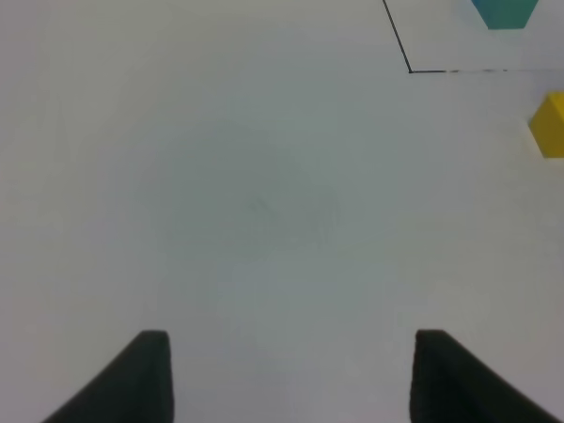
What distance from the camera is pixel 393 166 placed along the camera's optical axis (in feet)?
1.534

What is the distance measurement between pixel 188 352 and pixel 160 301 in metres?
0.042

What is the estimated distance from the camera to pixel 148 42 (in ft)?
1.792

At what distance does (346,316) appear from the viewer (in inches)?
14.99

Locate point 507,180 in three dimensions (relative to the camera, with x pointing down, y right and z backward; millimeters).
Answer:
(-25, 183, -466)

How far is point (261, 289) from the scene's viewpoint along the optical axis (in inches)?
15.31

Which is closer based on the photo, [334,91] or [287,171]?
[287,171]

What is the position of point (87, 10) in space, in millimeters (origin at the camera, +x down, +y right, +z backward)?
(-199, -192, -571)

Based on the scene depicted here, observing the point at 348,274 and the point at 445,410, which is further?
the point at 348,274

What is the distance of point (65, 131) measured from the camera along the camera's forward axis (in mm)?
469

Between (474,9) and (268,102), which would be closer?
(268,102)

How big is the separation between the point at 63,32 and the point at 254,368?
38.1cm

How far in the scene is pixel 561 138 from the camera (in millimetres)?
469

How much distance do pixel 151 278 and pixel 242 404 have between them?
0.350ft

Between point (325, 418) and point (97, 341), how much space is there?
0.148 metres

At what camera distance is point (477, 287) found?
0.402 meters

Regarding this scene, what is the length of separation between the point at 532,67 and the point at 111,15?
415 millimetres

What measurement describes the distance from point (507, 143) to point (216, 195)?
0.253 meters

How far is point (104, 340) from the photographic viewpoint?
1.179 feet

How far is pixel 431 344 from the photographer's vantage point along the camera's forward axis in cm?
11.1

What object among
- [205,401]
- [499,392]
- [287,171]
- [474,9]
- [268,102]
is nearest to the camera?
[499,392]

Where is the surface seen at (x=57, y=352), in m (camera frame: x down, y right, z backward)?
(0.086, -0.137, -0.353)

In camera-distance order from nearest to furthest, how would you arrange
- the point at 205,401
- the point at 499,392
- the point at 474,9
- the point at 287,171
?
the point at 499,392, the point at 205,401, the point at 287,171, the point at 474,9
